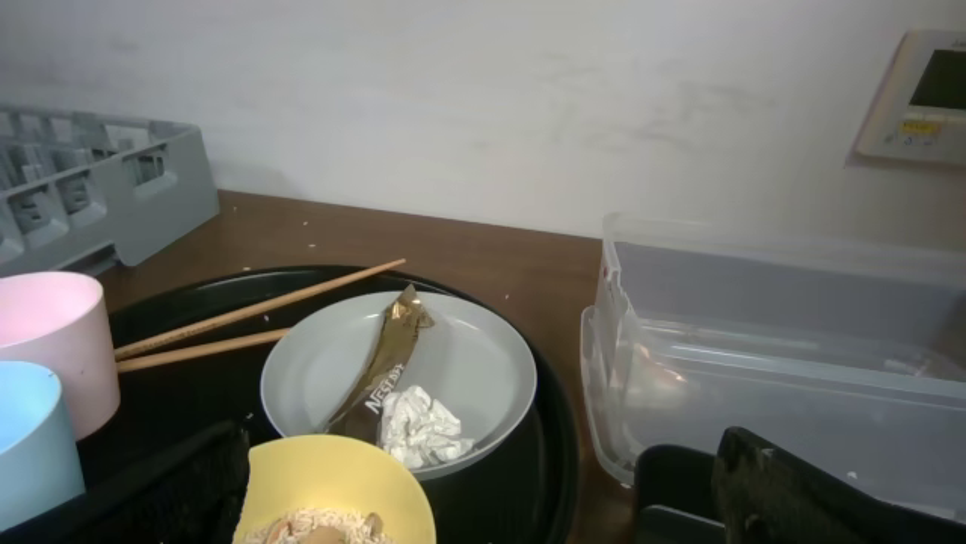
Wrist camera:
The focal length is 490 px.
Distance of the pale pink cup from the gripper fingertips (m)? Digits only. 0.263
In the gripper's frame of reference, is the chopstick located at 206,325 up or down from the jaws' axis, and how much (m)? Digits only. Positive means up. -0.126
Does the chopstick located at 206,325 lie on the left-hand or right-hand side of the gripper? left
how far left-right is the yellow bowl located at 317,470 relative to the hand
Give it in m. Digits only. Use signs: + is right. -0.082
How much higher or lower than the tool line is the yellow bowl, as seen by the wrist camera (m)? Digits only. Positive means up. -0.123
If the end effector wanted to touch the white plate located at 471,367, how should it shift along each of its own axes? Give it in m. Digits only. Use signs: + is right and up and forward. [-0.007, -0.151, 0.237]
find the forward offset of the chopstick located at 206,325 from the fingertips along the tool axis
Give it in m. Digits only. 0.256
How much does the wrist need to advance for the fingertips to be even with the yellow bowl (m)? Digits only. 0.110
